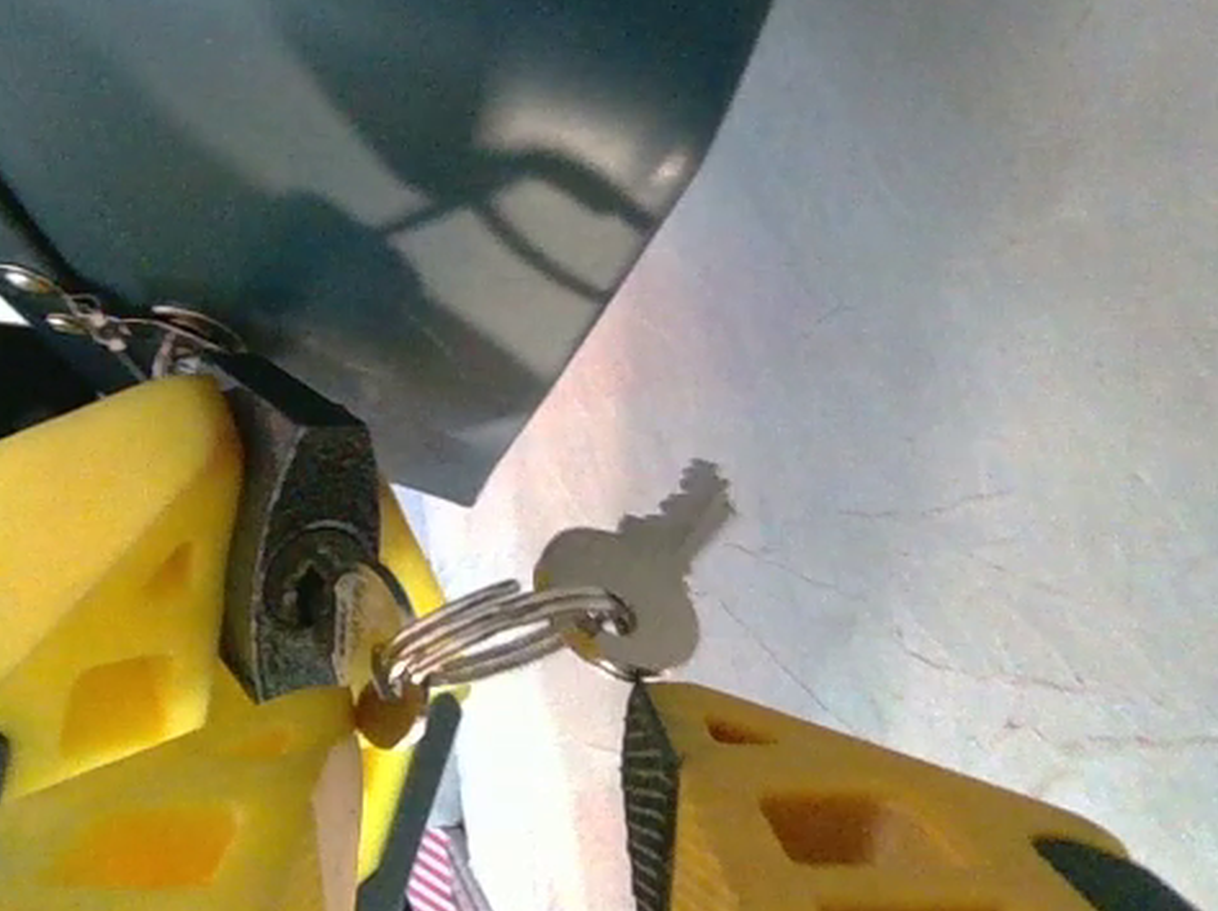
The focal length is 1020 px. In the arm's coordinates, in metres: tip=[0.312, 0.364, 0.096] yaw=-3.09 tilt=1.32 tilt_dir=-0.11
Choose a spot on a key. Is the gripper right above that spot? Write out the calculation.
Key: pixel (356, 644)
Going straight down, the gripper lands at: (1207, 608)
Offset right in the picture ≈ -0.015 m
Offset up in the picture ≈ 0.004 m
Picture right, in the arm's axes = (cos(yaw), sin(yaw)) = (cos(-3.09), sin(-3.09)) = (-0.999, -0.052)
Picture up, in the arm's axes = (-sin(yaw), cos(yaw)) = (0.052, -0.999)
Move = offset right × picture right + offset up × picture up = -0.015 × (-0.999, -0.052) + 0.004 × (0.052, -0.999) = (0.015, -0.003) m
New position = tip + move = (0.312, 0.364) + (0.015, -0.003) = (0.327, 0.361) m
Length of the move = √(0.015² + (-0.003)²) = 0.015 m
Lined up (within 0.02 m)? 0.015 < 0.02, so yes
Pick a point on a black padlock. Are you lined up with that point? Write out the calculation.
Black padlock: pixel (292, 523)
Going straight down, the gripper lands at: (1207, 608)
Offset right in the picture ≈ -0.015 m
Offset up in the picture ≈ 0.017 m
Picture right, in the arm's axes = (cos(yaw), sin(yaw)) = (cos(-3.09), sin(-3.09)) = (-0.999, -0.052)
Picture up, in the arm's axes = (-sin(yaw), cos(yaw)) = (0.052, -0.999)
Move = offset right × picture right + offset up × picture up = -0.015 × (-0.999, -0.052) + 0.017 × (0.052, -0.999) = (0.016, -0.016) m
New position = tip + move = (0.312, 0.364) + (0.016, -0.016) = (0.328, 0.348) m
Length of the move = √(0.016² + (-0.016)²) = 0.023 m
Lined up (within 0.02 m)? 0.023 ≥ 0.02, so no
